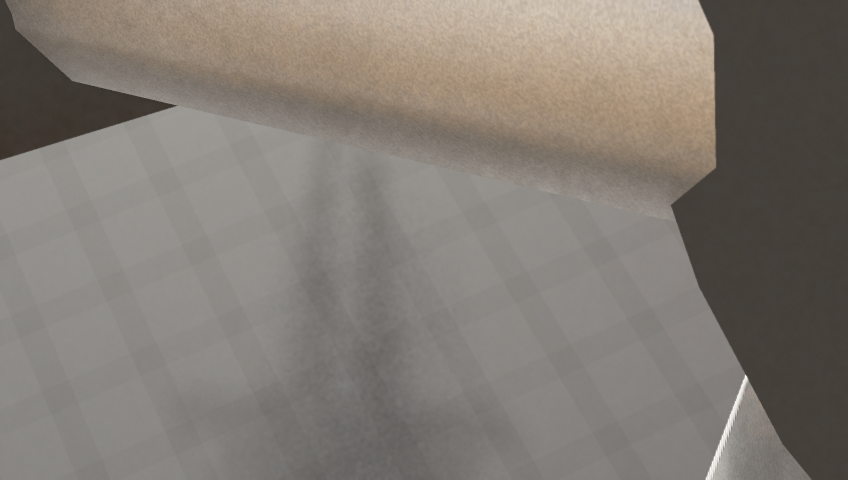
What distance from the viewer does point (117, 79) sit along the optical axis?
29.4cm

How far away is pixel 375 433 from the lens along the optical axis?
57.7 centimetres

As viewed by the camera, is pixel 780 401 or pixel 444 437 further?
pixel 444 437

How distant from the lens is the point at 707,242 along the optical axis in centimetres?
19.3

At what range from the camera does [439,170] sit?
634 millimetres

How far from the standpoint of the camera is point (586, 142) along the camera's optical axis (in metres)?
0.197

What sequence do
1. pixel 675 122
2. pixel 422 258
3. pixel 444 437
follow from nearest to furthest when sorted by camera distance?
pixel 675 122 < pixel 444 437 < pixel 422 258

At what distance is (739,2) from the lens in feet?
0.531

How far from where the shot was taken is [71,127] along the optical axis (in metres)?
0.332

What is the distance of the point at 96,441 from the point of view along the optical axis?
575 mm

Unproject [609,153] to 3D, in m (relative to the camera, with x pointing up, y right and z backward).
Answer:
(0.011, 0.023, -0.196)

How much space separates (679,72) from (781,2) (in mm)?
26

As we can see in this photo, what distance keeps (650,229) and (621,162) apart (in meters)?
0.429

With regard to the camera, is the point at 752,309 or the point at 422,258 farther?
the point at 422,258

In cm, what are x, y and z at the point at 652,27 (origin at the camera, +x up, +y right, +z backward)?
(2.4, 2.6, -17.7)

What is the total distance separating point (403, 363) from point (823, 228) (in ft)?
1.433

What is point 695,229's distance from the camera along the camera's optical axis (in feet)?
0.640

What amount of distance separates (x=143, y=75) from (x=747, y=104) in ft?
0.466

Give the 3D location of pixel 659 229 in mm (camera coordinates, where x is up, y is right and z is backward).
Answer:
(4, 93, -621)

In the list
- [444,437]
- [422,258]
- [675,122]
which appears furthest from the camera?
[422,258]

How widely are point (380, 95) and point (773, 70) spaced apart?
77 millimetres

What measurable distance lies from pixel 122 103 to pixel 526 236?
0.308m

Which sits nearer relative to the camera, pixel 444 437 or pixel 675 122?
pixel 675 122
